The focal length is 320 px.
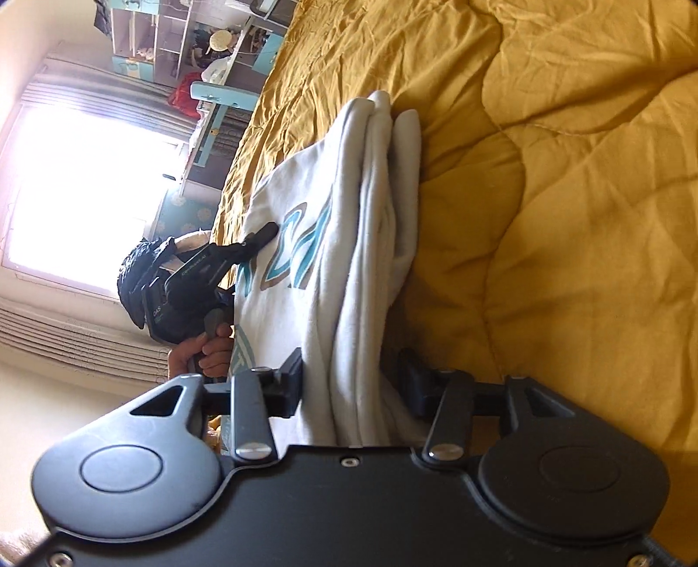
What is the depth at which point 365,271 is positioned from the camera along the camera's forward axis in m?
0.13

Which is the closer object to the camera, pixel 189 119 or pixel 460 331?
pixel 460 331

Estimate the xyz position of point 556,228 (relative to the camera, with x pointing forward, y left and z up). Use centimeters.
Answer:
(10.5, -7.8, 2.1)

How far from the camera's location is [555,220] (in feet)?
0.35

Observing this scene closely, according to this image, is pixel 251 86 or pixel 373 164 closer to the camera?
pixel 373 164

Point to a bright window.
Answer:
[83,192]

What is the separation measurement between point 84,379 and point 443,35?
104.37 inches

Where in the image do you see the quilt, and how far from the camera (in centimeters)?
(567, 218), 10.1 centimeters

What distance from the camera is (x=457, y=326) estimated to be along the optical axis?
132 mm

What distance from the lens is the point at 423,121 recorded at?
182mm

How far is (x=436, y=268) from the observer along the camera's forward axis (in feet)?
0.48

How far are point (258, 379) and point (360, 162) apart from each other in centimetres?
11.8

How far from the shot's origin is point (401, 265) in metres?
0.14

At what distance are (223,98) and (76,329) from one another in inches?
74.85

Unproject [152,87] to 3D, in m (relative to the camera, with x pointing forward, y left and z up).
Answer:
(1.957, 1.644, 1.618)

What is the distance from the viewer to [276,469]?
0.05 meters

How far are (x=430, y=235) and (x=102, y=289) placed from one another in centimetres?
259.8

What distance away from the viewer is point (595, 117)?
92 mm

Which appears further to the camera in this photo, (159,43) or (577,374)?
(159,43)
